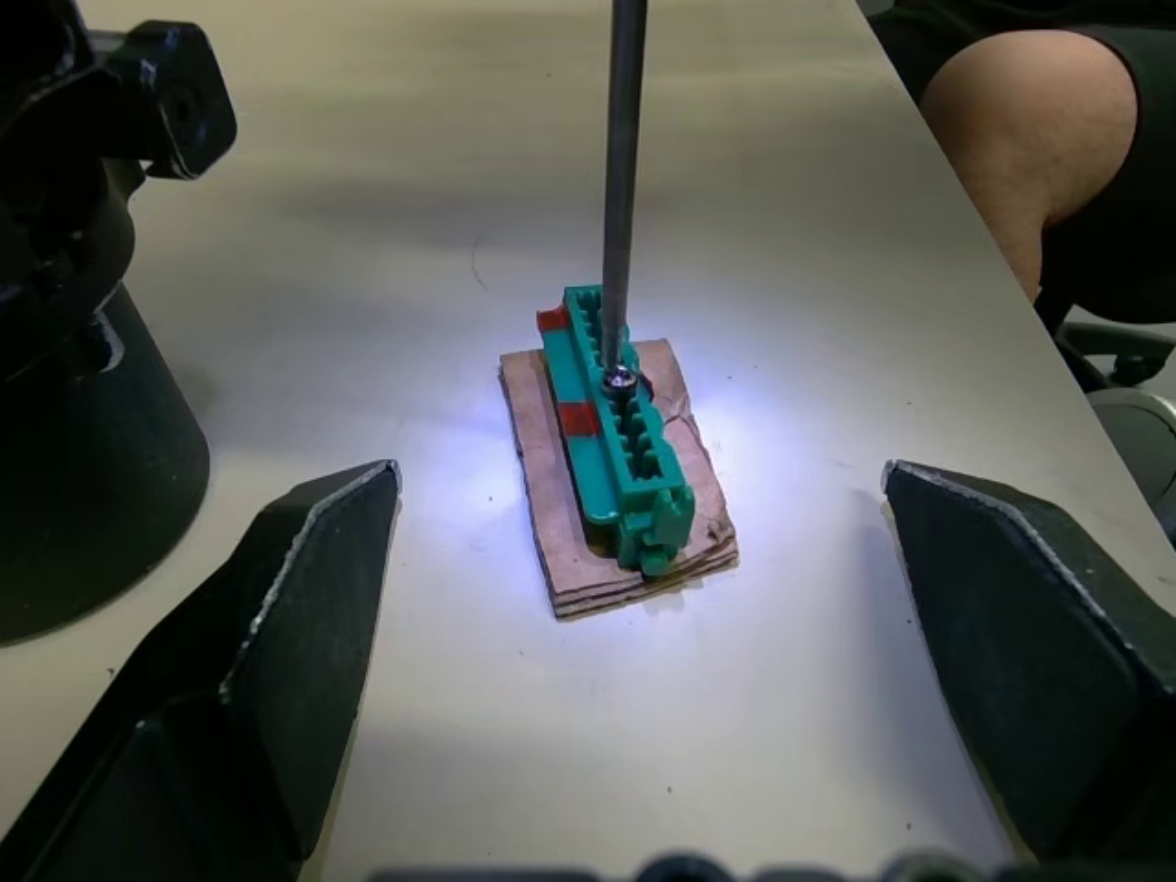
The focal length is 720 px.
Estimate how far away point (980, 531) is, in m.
0.078
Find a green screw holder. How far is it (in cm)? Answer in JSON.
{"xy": [634, 495], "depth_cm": 8.9}
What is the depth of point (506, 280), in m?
0.145
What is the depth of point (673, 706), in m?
0.087
